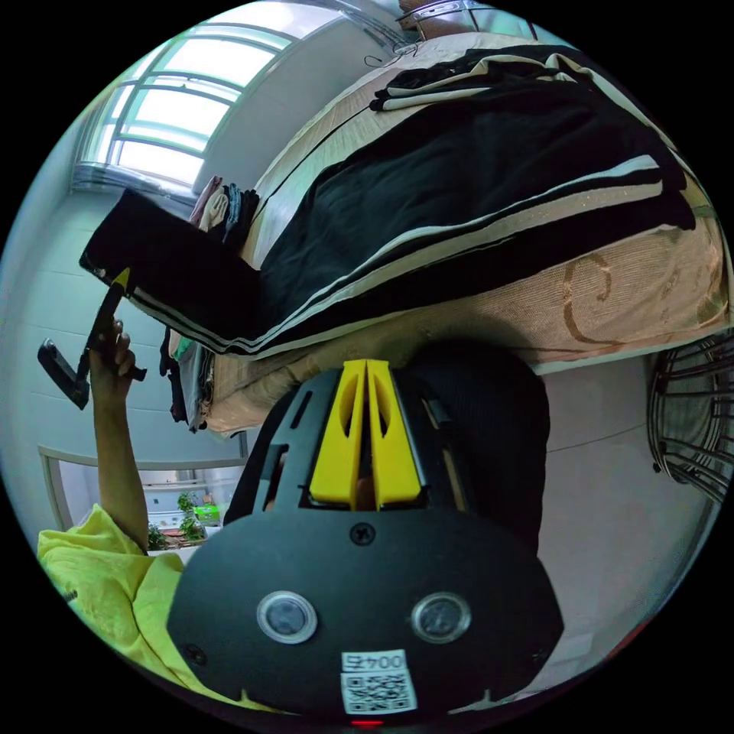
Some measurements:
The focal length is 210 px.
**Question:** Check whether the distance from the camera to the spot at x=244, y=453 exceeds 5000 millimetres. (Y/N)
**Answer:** N

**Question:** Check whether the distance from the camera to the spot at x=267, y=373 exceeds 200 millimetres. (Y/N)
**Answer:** Y

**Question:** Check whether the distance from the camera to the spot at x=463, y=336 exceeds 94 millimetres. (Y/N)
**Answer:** Y

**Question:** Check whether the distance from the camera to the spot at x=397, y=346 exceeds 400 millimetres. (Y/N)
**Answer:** N

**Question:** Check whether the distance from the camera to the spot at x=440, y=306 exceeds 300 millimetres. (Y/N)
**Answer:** N

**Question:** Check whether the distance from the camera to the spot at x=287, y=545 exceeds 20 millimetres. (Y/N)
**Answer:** Y

